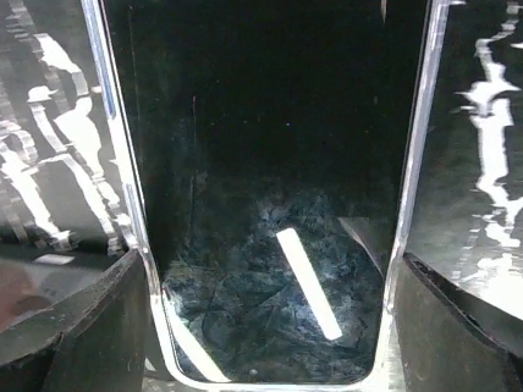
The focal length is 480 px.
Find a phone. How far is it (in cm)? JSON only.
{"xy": [265, 38], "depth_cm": 10.3}
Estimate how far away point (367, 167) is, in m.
0.121
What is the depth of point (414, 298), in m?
0.124
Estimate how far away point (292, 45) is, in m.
0.104
